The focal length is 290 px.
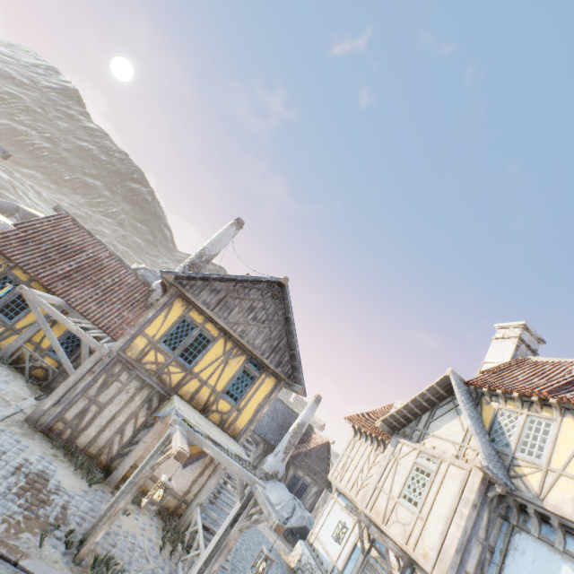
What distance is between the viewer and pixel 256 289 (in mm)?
11727

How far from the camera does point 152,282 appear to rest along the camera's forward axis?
22.2 meters

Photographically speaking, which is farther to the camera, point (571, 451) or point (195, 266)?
point (195, 266)

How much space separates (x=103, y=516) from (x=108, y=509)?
0.48ft

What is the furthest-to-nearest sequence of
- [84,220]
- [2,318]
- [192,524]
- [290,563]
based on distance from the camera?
1. [84,220]
2. [290,563]
3. [2,318]
4. [192,524]

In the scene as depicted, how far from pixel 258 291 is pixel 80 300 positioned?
768 centimetres

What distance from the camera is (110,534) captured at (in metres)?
7.24

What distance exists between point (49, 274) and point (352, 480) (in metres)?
16.4

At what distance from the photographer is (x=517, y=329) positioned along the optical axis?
1357cm

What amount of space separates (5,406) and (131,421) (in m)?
3.52

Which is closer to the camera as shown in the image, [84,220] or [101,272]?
[101,272]

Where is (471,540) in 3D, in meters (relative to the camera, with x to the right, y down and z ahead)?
(4.95, 6.80, 7.71)

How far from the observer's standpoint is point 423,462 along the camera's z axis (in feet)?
33.1

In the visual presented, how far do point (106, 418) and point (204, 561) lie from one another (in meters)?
5.19

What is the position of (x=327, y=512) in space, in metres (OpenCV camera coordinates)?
(2.05, 11.30, 14.38)

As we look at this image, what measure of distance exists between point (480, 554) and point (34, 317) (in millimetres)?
16977

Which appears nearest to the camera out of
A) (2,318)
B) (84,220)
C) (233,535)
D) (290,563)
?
(233,535)

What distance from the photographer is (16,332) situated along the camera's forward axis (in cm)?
1130

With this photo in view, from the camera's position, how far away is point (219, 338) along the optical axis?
36.4 feet

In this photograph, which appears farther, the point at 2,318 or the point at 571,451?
the point at 2,318

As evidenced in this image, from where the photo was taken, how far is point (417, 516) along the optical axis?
29.3 ft

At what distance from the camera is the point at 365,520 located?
9703mm

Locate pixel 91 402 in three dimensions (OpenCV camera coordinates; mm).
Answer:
(-6356, 3755, 9352)
